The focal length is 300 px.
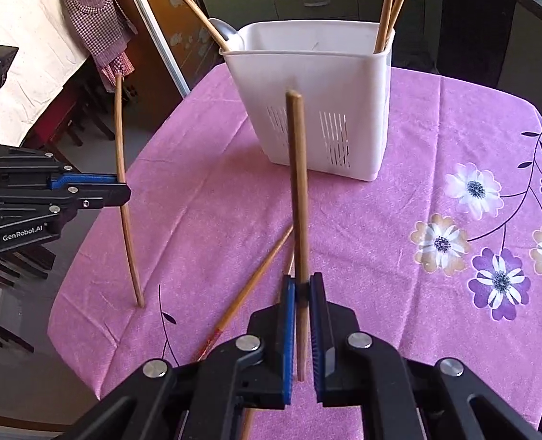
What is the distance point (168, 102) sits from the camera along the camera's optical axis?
1.382m

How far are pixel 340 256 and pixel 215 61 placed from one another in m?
1.736

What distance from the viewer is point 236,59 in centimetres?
22.1

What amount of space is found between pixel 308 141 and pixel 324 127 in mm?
32

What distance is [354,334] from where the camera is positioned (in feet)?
0.260

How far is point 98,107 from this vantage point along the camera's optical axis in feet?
6.498

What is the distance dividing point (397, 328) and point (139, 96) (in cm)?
162.1

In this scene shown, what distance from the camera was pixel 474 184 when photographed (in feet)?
0.878

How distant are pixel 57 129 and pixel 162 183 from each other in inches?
62.65

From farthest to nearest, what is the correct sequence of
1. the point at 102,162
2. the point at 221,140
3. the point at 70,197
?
the point at 102,162 → the point at 221,140 → the point at 70,197

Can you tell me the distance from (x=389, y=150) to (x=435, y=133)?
70mm

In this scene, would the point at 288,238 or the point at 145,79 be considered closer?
the point at 288,238

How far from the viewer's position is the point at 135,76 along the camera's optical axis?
1.261 metres

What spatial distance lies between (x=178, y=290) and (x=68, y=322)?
18.8 centimetres

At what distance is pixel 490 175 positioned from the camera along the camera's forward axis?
0.267m

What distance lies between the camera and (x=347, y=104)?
0.221 metres

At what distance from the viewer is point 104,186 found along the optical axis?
0.607ft

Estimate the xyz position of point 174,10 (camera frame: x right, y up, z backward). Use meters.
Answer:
(-0.501, 1.020, -1.133)

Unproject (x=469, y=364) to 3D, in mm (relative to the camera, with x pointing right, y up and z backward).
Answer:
(165, -126, -188)

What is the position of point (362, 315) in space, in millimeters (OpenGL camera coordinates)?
(78, -83, -239)

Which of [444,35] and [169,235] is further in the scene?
[444,35]

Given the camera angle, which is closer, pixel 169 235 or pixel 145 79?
pixel 169 235

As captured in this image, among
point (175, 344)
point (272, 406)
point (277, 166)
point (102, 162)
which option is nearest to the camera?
point (272, 406)
